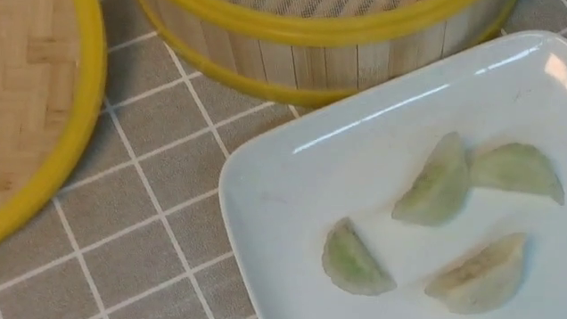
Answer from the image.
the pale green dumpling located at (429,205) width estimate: 0.029 metres.
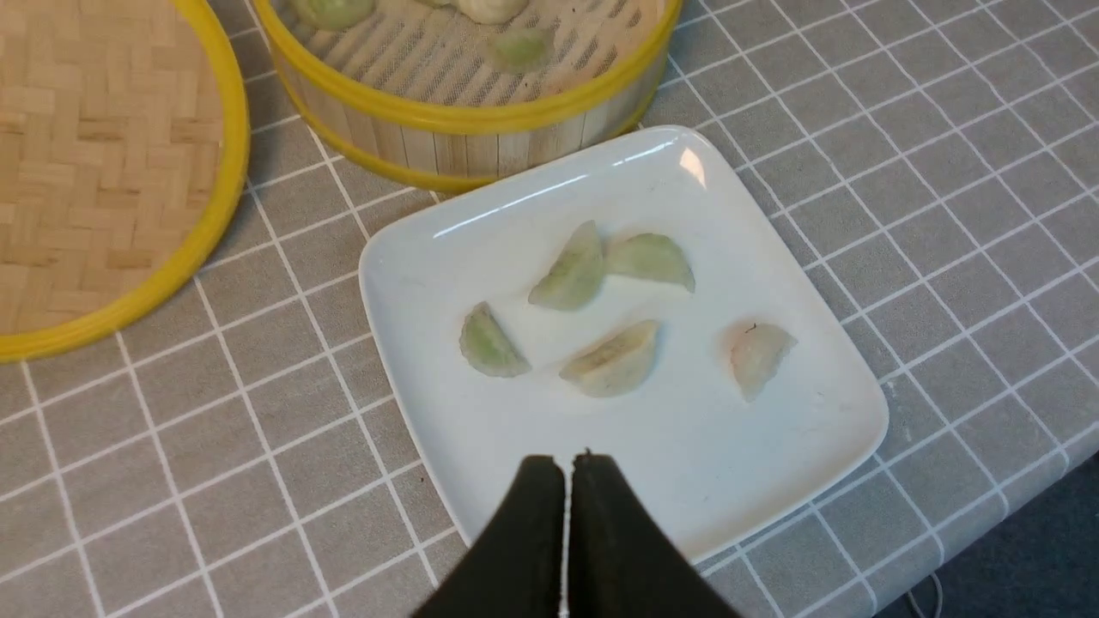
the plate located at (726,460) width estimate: 0.236 metres.
